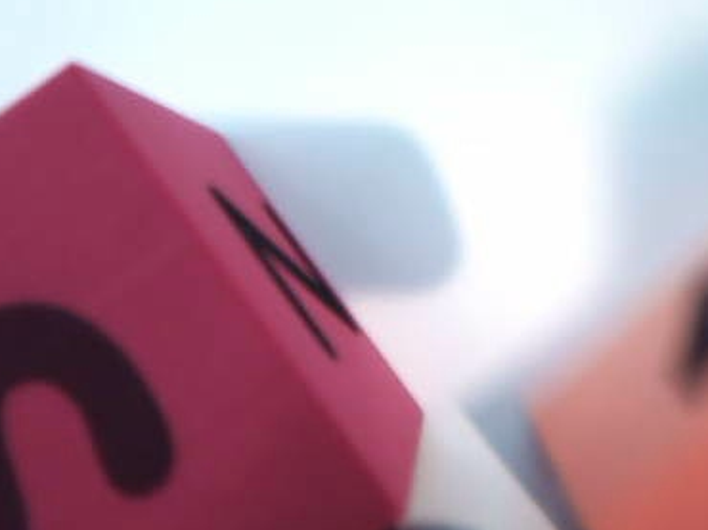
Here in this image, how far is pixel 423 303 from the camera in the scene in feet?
0.408

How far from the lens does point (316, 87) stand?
0.124 m

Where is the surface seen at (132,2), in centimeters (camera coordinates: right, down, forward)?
(-3.1, -3.7, 12.5)

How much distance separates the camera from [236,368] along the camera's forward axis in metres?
0.072

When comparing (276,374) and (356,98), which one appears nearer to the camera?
(276,374)

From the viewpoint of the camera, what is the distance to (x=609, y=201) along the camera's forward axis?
4.77 inches

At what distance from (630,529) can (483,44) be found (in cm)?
7.2

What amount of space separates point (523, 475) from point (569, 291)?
27 mm

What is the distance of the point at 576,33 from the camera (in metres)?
0.120

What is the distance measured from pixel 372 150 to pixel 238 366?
0.191 ft

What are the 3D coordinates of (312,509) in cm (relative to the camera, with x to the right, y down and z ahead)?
(-0.3, 2.0, 7.3)

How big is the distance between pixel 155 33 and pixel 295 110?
2.2 centimetres

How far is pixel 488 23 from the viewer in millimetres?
121

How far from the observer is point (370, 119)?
4.86 inches

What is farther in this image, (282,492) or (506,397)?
(506,397)

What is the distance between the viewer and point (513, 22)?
0.396ft

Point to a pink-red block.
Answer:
[67, 410]
